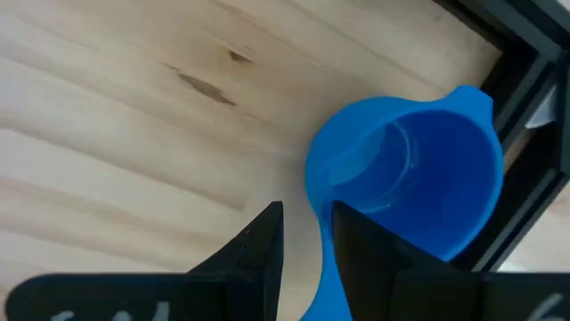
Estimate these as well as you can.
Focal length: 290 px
- In this wrist-cam shot, is the black frame rail at (525,53) right of the fingers? Return a boolean.
- True
- how far is the blue cup at (410,179) away from the gripper tips
Reply in plain English.
- Looks like 8.4cm.
- How far forward is the black frame rail at (525,53), measured from the fingertips along where the gripper points? Reply in plain English.
- I'd say 7.1cm.
